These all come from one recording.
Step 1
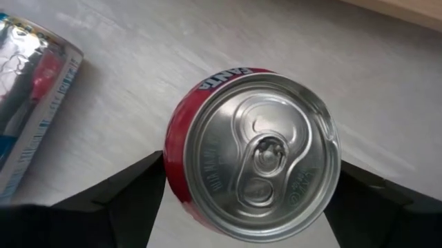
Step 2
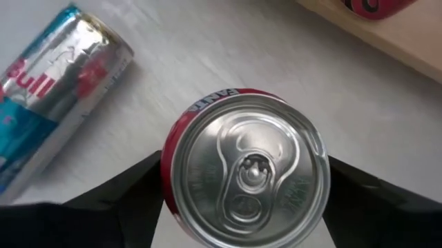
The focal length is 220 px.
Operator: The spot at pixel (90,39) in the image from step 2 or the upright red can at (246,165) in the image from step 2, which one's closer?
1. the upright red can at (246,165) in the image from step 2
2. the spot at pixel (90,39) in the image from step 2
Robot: 1
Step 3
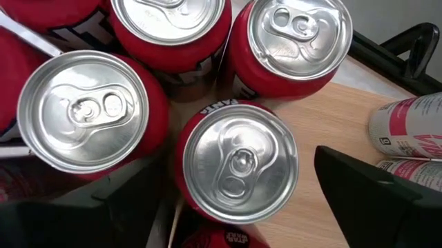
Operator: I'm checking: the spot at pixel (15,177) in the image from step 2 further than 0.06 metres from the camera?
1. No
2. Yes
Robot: 2
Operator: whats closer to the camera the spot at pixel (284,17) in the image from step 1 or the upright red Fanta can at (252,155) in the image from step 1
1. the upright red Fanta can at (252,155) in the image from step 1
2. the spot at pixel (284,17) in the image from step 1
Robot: 1
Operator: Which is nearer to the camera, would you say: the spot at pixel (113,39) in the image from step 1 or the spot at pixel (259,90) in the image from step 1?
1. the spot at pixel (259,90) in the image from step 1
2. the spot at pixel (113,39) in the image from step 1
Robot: 1
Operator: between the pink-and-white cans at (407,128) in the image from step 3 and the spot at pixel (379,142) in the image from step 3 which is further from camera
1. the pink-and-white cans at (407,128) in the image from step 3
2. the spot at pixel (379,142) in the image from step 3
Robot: 2
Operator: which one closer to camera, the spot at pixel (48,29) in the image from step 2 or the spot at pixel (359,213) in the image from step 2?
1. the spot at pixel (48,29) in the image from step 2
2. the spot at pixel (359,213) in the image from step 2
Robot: 2
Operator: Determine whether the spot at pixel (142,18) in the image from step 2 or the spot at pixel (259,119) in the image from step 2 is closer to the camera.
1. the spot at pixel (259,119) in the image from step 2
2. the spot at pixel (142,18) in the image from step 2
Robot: 1
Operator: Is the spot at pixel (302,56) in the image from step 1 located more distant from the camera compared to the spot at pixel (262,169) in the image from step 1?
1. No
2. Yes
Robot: 2
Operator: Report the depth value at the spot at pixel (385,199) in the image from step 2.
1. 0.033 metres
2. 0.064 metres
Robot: 2
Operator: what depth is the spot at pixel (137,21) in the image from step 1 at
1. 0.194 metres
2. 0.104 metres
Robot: 1
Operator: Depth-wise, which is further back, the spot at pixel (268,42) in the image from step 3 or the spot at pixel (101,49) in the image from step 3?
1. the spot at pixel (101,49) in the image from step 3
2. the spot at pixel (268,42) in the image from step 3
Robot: 1
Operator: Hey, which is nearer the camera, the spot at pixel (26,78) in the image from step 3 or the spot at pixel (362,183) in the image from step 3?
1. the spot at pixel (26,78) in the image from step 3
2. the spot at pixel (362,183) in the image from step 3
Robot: 2
